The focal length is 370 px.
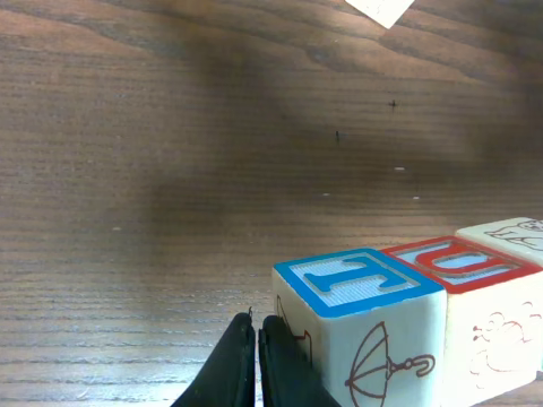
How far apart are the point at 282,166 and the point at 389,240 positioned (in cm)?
6.8

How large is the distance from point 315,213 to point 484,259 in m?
0.10

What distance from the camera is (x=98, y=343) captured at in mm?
157

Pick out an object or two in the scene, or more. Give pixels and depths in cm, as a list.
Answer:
- blue-edged block (355, 282): 8.7 cm
- red-edged block (458, 262): 9.6 cm

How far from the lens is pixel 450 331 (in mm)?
81

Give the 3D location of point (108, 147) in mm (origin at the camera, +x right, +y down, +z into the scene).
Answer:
(-76, -26, 168)

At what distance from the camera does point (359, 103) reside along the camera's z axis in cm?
19.7

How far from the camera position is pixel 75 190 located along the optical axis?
16.2cm

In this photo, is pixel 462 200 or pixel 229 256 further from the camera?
pixel 462 200

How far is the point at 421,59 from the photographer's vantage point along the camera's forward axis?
0.21 metres

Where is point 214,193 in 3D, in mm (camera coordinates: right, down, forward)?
(-27, -5, 175)

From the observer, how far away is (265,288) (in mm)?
175

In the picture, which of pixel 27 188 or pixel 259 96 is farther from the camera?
pixel 259 96

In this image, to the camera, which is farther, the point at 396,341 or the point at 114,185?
the point at 114,185

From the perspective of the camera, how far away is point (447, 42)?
0.21 meters

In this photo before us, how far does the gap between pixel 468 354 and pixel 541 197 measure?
175 mm

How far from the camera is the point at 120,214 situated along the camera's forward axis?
0.542ft

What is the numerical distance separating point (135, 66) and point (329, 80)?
0.324 ft
